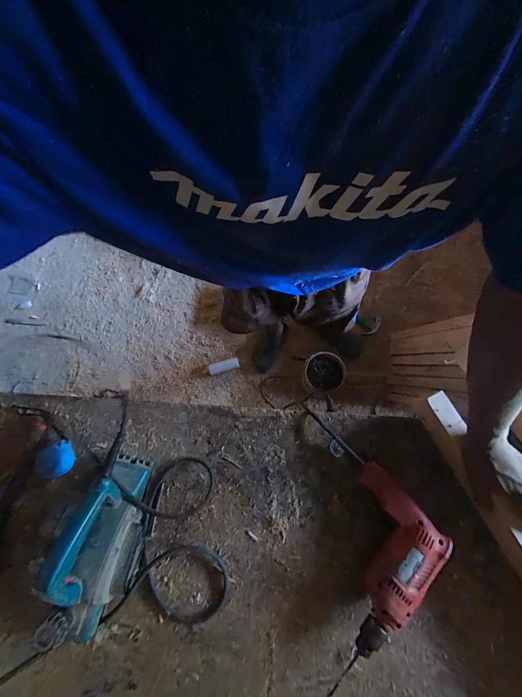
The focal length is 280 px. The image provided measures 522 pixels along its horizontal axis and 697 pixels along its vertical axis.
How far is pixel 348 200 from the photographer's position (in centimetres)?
23.0

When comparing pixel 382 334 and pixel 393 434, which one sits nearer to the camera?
pixel 393 434

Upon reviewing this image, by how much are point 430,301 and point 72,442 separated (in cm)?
158.0

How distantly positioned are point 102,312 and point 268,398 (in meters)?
1.055

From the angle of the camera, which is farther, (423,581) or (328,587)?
(328,587)

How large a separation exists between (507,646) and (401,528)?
0.807 feet

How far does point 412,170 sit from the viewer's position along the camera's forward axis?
0.198 m

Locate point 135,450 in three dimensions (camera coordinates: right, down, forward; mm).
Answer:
(-248, 201, 545)

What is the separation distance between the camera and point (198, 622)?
0.468 meters

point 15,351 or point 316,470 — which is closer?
point 316,470

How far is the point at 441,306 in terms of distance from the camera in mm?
1407

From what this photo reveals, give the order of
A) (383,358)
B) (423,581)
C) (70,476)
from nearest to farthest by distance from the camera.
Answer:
1. (423,581)
2. (70,476)
3. (383,358)

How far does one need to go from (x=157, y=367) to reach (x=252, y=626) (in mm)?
1168

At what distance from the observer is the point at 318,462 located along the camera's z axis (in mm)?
530

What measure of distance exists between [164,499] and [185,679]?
10.55 inches

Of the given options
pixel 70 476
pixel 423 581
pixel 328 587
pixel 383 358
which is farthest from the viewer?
pixel 383 358

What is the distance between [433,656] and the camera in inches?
17.52

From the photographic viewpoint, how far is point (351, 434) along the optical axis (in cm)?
53.9

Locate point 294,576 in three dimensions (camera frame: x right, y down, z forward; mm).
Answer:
(58, 395, 479)

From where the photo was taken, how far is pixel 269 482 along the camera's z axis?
1.711ft

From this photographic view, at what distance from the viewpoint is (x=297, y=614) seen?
0.467 meters

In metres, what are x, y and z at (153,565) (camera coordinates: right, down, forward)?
(-0.187, 0.378, 0.482)

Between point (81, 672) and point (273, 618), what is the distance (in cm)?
32.4
